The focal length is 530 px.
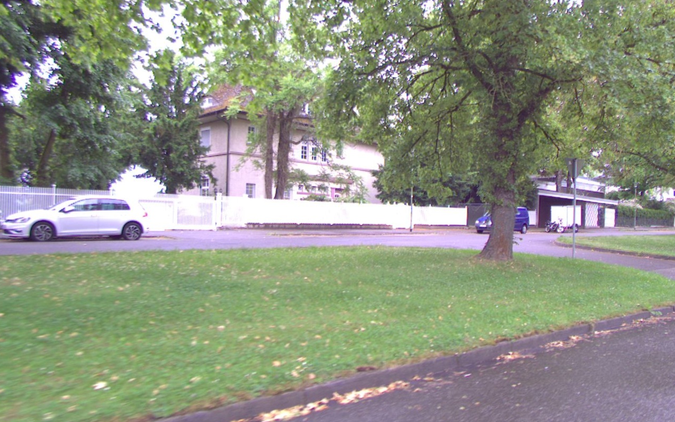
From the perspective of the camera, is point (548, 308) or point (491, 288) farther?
point (491, 288)

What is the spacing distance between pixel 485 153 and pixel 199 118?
87.8ft

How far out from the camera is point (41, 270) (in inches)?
329

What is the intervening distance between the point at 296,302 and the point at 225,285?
4.16 feet

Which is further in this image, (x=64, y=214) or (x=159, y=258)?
(x=64, y=214)

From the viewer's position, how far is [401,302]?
25.5 feet

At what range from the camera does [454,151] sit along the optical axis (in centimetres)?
1837

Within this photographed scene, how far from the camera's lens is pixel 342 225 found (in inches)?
1207

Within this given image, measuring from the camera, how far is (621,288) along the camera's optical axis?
9879 millimetres

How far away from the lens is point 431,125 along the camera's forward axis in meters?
16.0

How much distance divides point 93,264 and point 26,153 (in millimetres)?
24515

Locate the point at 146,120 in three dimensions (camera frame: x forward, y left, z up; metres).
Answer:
(30.88, 10.93, 4.98)

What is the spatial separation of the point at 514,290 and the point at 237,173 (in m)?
27.4

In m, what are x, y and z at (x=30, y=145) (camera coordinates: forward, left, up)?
(29.84, 16.87, 3.48)

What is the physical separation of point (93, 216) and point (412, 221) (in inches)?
730

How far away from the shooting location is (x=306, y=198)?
34607 mm

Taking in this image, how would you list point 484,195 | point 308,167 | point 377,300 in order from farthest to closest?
point 308,167, point 484,195, point 377,300

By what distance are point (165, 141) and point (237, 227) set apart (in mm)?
7540

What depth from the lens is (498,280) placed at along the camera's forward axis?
10.0 meters

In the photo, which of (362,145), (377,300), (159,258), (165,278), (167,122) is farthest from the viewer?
(362,145)

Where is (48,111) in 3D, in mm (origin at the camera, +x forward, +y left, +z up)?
(21418, 11392, 3769)

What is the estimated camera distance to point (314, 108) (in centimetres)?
1267

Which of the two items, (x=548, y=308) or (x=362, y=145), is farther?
(x=362, y=145)
